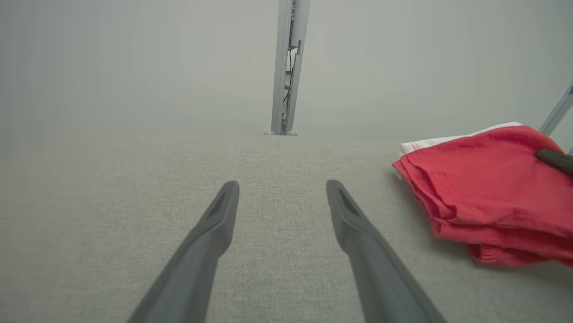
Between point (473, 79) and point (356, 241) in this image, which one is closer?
point (356, 241)

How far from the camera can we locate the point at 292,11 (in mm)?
557

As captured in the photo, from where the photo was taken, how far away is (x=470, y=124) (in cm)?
77.0

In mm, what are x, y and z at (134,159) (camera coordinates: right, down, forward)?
(-203, -15, 287)

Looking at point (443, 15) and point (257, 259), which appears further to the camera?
point (443, 15)

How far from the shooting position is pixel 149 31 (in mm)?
532

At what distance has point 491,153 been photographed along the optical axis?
0.779ft

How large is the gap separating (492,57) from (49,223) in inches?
41.54

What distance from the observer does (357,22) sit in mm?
577

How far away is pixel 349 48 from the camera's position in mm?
611

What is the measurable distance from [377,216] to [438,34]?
2.196ft

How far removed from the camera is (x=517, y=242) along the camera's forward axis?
171mm

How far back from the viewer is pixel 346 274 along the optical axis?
0.571 ft

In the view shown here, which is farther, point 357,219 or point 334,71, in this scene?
point 334,71

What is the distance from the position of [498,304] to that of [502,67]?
33.46 inches

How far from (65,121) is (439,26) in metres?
1.12

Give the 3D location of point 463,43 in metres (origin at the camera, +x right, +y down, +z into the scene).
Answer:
(0.524, -0.379, 0.623)

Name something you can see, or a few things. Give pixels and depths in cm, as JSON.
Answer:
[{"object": "garment", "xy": [488, 189], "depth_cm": 21.0}]
